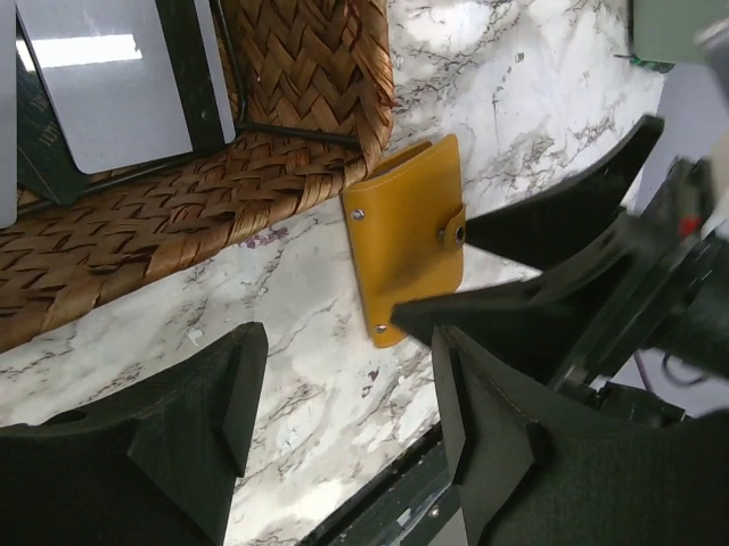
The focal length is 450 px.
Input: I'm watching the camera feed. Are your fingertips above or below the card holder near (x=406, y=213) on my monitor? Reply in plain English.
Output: The fingertips appear below the card holder near (x=406, y=213) in the picture.
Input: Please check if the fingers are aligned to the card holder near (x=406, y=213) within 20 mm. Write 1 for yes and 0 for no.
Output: 0
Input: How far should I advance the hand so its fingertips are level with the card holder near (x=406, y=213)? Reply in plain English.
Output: Moving straight along its axis, the tool tip reaches the level of the card holder near (x=406, y=213) after 94 mm.
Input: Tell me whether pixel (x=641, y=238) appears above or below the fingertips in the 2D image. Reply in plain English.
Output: Pixel (x=641, y=238) appears above the fingertips in the 2D image.
